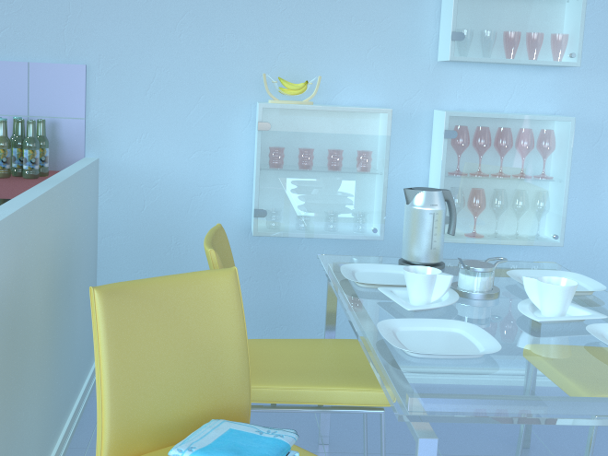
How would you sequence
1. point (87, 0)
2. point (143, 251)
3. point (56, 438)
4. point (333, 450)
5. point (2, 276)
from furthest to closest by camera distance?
point (143, 251), point (87, 0), point (333, 450), point (56, 438), point (2, 276)

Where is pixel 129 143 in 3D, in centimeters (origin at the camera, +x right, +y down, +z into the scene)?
(-61, -30, 284)

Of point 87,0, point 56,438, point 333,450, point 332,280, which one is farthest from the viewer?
point 87,0

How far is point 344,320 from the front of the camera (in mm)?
3027

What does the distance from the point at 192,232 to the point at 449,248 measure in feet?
3.06

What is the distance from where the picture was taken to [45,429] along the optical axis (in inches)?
84.2

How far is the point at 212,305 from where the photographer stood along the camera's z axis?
5.58 ft

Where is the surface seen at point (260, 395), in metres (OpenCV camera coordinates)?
(-0.11, 0.40, 1.98)

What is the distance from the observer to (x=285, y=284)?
2.98 m

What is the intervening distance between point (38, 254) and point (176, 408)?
1.89 ft

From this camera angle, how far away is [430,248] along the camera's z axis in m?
2.31

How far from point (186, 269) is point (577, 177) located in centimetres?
146

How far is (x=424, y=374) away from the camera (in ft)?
4.90

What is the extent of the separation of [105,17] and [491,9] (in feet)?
4.28

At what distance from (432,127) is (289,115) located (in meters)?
0.55

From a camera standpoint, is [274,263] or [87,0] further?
[274,263]

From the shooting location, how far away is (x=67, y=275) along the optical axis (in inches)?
92.3

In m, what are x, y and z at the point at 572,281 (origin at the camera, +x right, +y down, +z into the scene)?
(0.62, 0.12, 1.92)

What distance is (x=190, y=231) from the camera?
2.91 metres

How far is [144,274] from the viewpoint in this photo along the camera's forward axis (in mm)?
2925

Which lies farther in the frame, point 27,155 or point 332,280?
point 27,155

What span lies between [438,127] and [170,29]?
99 centimetres
